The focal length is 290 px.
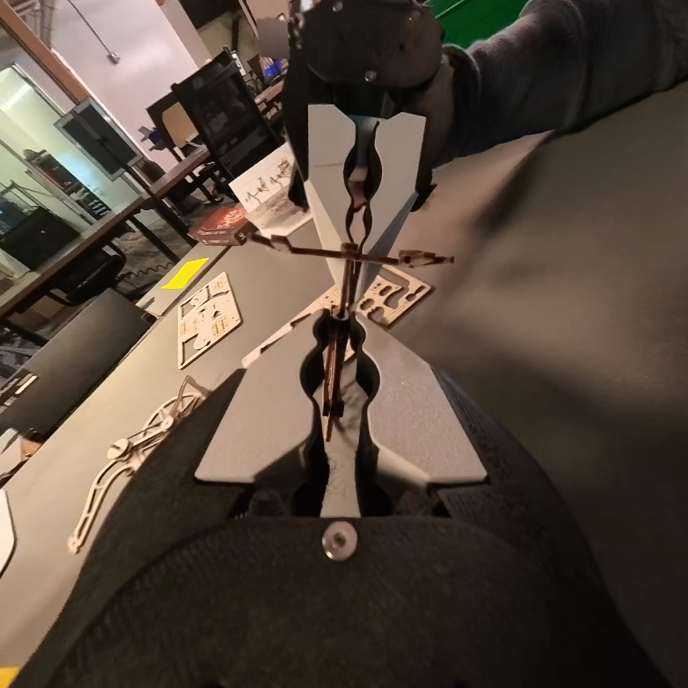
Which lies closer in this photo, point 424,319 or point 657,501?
point 657,501

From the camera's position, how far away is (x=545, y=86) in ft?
0.778

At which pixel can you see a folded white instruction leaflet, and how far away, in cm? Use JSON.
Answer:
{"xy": [271, 193], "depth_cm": 48.2}

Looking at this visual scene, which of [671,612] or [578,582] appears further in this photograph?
[671,612]

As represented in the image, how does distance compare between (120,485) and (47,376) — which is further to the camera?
(47,376)

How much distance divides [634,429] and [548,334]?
5.9cm

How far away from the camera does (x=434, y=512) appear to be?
0.061 m

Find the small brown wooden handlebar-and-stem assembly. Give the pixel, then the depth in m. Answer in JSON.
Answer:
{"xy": [350, 257], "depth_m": 0.134}

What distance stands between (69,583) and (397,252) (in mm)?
378

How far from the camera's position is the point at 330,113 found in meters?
0.150

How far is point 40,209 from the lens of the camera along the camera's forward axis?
231.2 centimetres

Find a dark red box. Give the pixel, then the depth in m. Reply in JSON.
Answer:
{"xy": [223, 227], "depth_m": 0.541}

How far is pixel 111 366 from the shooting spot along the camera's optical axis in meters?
0.501

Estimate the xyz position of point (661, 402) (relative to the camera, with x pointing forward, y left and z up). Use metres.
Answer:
(0.125, -0.138, -0.025)

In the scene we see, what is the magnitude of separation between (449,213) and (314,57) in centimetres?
17.7

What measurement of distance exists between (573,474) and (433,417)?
0.095 m

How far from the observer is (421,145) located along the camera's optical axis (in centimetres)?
15.1

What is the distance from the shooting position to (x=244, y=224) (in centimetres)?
49.0

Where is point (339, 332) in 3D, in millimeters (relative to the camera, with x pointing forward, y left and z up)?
(132, 2, 5)

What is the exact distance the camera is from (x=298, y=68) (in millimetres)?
151
